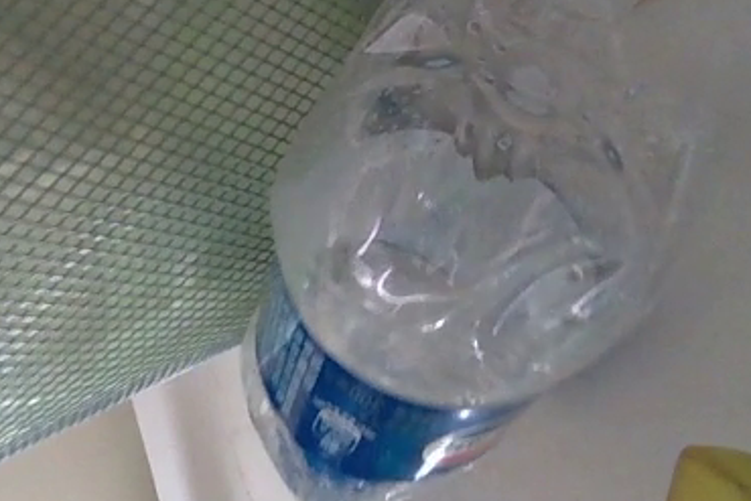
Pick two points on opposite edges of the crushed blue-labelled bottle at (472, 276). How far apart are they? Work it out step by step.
Actual size ≈ 5.5 cm
Edge pixels: (323, 94), (557, 380)
Apparent size = √((557 - 323)² + (380 - 94)²) = 370 px
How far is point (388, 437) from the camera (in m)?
0.138
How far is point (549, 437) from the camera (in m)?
0.177
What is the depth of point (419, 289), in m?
0.105
